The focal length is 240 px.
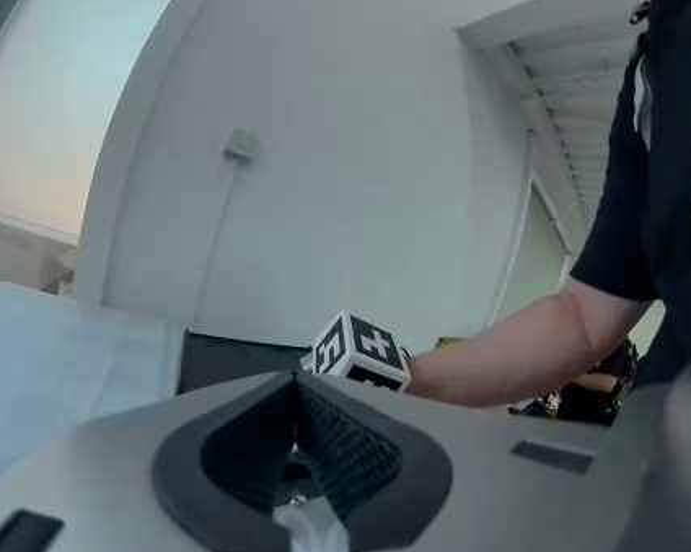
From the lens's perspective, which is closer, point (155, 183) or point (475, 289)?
point (155, 183)

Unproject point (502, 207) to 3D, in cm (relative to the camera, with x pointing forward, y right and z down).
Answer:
(160.8, 111.1, -45.0)

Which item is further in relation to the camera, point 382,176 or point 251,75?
point 382,176

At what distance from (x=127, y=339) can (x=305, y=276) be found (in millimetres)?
591

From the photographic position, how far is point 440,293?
4.524ft

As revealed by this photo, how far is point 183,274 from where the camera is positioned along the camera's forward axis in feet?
2.058

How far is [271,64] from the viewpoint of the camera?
0.592m

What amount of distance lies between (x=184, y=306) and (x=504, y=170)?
1992 millimetres

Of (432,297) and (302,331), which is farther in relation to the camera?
(432,297)

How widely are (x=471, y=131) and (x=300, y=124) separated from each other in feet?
3.441

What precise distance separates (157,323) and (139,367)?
175 mm

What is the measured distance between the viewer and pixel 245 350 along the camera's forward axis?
40.5 cm

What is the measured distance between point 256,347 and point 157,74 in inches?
30.13

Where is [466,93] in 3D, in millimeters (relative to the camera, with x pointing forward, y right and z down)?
(1142, 723, -978)

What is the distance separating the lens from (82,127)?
0.512 metres

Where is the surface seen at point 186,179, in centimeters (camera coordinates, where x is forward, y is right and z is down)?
(56.3, -43.8, -27.1)

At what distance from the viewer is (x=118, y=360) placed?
0.985ft

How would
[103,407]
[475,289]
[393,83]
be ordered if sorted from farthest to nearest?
1. [475,289]
2. [393,83]
3. [103,407]

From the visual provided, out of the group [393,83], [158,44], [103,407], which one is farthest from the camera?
[393,83]

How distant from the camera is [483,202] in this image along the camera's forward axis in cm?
143.0

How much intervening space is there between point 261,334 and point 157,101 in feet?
2.691

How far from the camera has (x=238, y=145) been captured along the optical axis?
61.0 centimetres

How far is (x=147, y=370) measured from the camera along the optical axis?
32.2cm
